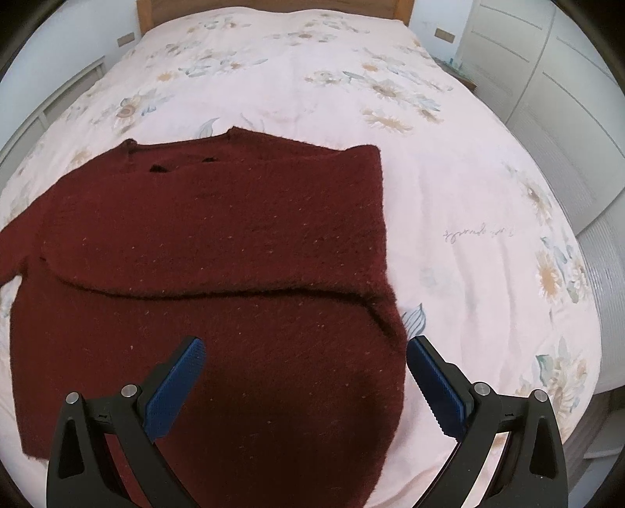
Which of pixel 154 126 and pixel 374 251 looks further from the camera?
pixel 154 126

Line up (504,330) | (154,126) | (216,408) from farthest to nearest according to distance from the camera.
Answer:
(154,126) > (504,330) > (216,408)

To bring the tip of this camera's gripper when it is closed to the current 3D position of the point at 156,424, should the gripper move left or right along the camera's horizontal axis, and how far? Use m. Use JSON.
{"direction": "left", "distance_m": 0.052}

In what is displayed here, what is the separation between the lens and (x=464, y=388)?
0.065 meters

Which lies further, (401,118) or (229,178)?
(401,118)

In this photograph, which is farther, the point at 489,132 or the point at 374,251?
the point at 489,132

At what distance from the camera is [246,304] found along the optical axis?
18.5 cm

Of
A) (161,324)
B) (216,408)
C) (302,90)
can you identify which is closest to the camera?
(216,408)

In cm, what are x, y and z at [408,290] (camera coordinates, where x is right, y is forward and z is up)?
(9.0, 20.5, -2.1)

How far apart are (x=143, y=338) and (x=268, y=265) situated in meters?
0.128

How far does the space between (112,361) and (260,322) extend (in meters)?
0.146

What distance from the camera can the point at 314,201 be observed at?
0.744 feet

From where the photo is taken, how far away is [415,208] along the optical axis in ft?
0.809

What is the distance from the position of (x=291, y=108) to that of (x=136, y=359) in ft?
1.272

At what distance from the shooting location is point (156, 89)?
38.1 cm

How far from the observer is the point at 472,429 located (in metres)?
0.046

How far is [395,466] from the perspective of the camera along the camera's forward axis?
13.8 centimetres

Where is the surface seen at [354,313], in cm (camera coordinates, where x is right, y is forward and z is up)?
(3.6, 18.5, -3.6)

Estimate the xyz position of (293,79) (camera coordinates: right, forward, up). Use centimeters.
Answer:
(-3.0, 38.2, 38.2)

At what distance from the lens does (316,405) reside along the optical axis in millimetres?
154

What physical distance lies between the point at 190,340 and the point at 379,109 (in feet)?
1.406

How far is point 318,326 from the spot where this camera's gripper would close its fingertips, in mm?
52

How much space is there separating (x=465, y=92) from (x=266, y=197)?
0.851m

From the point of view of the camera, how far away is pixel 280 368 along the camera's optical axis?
165 millimetres

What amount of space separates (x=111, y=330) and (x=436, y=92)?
795mm

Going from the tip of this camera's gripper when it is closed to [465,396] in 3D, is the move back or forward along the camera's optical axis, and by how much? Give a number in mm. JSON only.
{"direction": "back", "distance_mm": 68}

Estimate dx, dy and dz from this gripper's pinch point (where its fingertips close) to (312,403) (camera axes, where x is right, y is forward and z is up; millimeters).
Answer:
(2, 26, -62)
